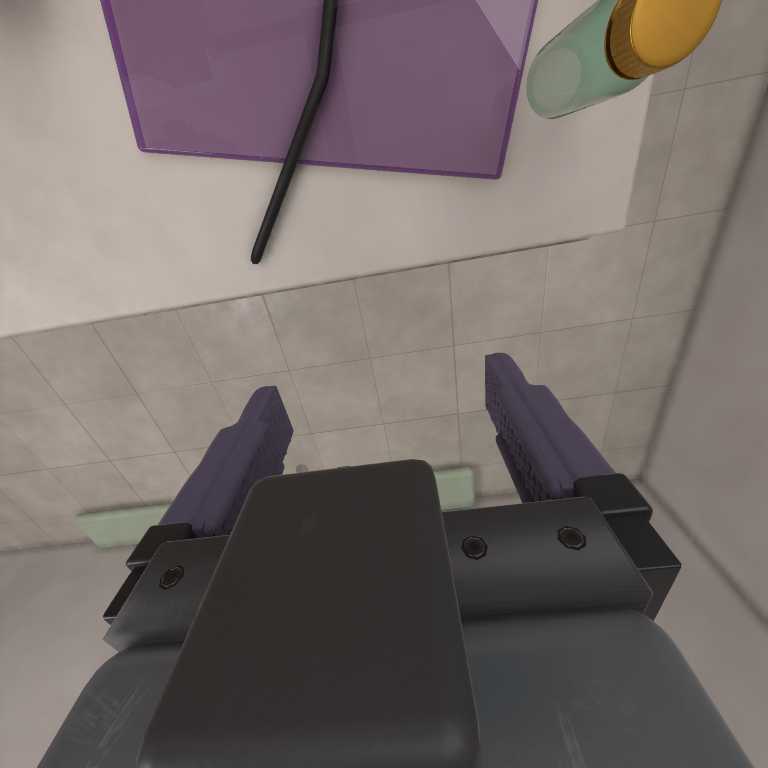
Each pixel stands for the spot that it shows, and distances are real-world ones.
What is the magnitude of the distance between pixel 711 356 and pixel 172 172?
1471mm

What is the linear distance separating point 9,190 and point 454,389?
1162 millimetres

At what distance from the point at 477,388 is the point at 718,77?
1.00 metres

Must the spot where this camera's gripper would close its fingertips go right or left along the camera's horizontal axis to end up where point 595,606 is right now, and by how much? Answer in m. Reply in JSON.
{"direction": "right", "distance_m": 0.035}

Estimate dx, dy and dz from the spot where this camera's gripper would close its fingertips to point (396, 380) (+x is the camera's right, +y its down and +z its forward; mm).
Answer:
(47, -18, 1092)

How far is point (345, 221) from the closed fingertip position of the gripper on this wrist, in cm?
21.5

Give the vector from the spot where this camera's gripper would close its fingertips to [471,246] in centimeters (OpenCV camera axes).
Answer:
(8.3, -13.5, 15.9)

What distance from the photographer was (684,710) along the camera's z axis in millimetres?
41

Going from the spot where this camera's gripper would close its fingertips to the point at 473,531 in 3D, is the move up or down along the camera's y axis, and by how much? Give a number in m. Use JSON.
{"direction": "down", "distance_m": 0.024}

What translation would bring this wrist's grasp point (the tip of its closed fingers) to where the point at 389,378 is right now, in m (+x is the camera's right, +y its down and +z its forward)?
(0.021, -0.026, 1.088)

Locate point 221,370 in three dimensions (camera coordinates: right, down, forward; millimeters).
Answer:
(-594, -49, 1225)

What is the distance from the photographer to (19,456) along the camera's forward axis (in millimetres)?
1435

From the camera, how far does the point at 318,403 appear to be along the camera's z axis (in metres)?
1.30

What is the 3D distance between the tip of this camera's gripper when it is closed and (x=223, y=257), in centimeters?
25.7

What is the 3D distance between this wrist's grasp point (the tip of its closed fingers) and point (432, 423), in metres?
1.22

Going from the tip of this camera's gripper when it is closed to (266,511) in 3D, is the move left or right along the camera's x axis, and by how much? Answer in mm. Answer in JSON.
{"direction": "left", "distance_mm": 17}

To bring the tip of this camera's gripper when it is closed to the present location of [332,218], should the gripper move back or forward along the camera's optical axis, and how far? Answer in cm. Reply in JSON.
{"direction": "forward", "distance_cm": 14.6}

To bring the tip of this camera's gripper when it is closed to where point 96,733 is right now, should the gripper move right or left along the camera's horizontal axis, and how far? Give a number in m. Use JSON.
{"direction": "left", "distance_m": 0.041}

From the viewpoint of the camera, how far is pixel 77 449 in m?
1.42

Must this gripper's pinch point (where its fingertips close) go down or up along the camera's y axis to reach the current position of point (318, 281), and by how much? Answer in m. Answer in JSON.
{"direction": "up", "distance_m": 0.107}
